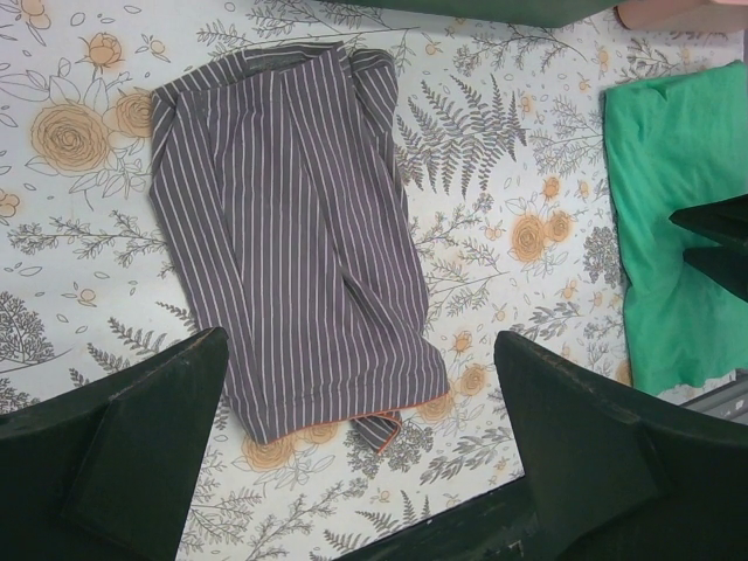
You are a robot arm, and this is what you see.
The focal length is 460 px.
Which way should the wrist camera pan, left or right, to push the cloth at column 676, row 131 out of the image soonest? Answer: left
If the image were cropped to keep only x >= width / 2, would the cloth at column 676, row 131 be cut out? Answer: no
